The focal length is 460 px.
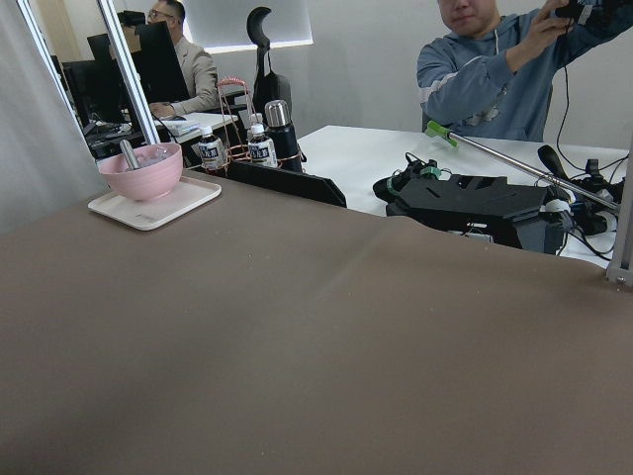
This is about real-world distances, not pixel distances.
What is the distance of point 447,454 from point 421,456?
0.076ft

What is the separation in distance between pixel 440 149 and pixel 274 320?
876mm

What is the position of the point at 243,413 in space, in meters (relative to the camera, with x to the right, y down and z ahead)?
(-0.081, 0.193, 0.499)

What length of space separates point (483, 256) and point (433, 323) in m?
0.16

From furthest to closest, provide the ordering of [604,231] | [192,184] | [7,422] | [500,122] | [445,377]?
[500,122], [192,184], [604,231], [7,422], [445,377]

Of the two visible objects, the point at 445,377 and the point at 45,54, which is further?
the point at 45,54

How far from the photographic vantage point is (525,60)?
3.707ft

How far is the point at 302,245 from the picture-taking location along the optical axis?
79.4 cm

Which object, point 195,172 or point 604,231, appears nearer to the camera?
point 604,231

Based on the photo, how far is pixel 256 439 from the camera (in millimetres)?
466

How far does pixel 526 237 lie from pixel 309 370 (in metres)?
0.41

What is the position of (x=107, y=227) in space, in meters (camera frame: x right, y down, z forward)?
(-0.468, -0.020, 1.017)

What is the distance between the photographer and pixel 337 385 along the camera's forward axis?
1.671ft

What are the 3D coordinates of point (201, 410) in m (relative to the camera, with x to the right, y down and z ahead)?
(-0.130, 0.195, 0.512)

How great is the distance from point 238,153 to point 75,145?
86.5cm

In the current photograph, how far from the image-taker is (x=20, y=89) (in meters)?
1.57

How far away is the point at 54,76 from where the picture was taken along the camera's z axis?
1660 millimetres

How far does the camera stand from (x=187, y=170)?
4.145ft

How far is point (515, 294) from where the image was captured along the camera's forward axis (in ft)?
1.93

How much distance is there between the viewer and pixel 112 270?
83.6 cm

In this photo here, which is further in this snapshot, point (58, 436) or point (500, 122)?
point (500, 122)

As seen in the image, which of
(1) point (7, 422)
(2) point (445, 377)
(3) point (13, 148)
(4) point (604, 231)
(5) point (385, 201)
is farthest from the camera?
(3) point (13, 148)

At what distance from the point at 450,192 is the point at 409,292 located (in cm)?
27.9
